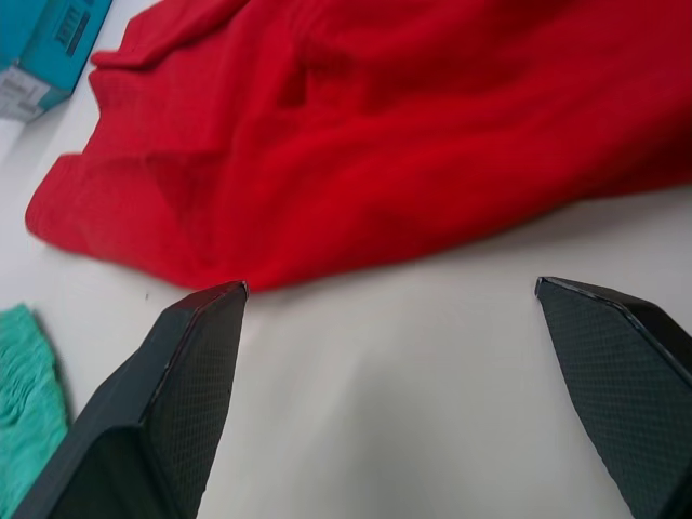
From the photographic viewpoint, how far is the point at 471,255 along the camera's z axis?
0.114 metres

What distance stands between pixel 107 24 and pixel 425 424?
48.1 centimetres

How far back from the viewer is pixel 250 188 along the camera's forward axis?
151mm

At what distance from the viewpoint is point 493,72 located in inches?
4.39

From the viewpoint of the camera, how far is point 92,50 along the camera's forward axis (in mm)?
416

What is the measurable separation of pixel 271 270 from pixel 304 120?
0.055 m

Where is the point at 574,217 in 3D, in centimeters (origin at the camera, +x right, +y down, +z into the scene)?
(5.5, -1.0, 10.1)

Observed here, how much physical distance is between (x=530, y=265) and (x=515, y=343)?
0.064 ft

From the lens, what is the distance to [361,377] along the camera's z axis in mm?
122

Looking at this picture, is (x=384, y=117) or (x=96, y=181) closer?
(x=384, y=117)

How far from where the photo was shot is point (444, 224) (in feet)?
0.369

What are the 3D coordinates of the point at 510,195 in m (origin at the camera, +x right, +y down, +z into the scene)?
(0.040, -0.016, 0.104)

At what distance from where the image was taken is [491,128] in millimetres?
103

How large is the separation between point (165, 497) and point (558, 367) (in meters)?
0.083

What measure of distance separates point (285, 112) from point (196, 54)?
0.126 m

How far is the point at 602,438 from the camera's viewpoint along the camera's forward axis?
0.248 feet

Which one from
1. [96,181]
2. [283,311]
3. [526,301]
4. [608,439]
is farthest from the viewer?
[96,181]

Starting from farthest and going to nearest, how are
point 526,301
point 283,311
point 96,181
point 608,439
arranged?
point 96,181 > point 283,311 > point 526,301 > point 608,439

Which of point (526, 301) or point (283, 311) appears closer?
point (526, 301)

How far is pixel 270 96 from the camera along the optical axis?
0.532 feet

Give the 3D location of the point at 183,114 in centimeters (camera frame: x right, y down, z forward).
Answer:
(-8.2, -7.2, 21.1)

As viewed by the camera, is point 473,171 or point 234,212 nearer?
point 473,171

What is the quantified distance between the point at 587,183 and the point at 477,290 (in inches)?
1.42
